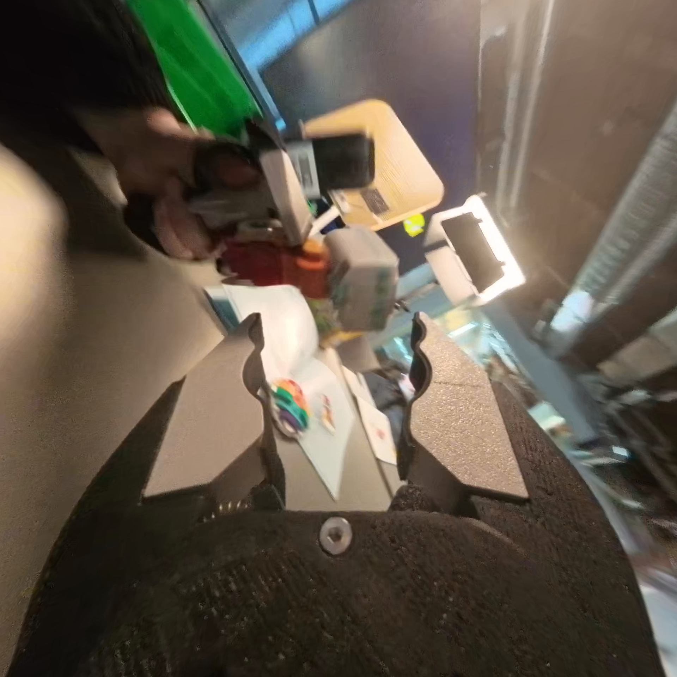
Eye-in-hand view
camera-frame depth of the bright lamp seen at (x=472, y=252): 23.3 inches.
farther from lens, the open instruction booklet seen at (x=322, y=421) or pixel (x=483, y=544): The open instruction booklet seen at (x=322, y=421).
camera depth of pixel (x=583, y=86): 91.5 inches.
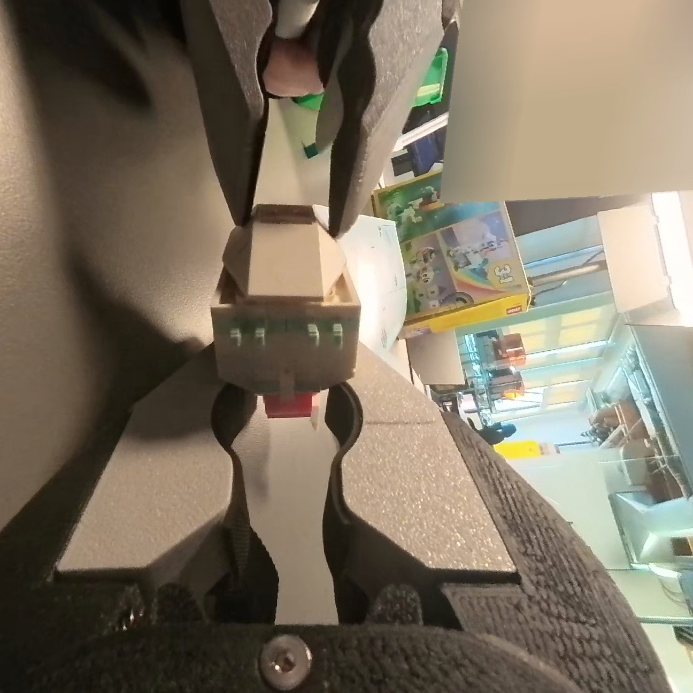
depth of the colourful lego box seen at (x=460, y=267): 19.6 inches.
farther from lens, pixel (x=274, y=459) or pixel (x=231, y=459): Pixel (x=274, y=459).
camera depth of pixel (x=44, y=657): 1.9 inches.
